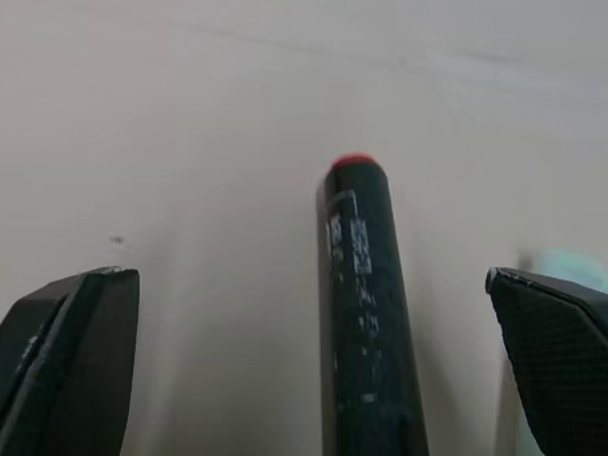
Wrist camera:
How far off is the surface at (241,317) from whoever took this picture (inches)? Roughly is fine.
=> About 5 inches from the camera.
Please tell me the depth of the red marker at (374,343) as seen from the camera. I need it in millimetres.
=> Approximately 117 millimetres.
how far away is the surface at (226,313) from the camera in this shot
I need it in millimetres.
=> 136 millimetres or so.
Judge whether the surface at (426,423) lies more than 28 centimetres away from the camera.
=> nope
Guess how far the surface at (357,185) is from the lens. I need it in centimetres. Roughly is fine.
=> 15 centimetres, roughly.
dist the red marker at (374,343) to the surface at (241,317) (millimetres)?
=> Straight line: 37 millimetres.
